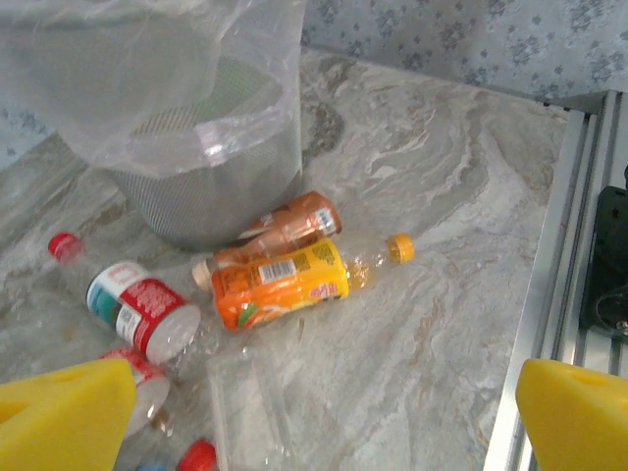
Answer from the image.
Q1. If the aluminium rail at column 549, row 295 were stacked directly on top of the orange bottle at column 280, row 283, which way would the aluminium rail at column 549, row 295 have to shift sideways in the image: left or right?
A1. Left.

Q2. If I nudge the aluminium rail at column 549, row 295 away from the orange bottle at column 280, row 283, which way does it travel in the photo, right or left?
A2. Right.

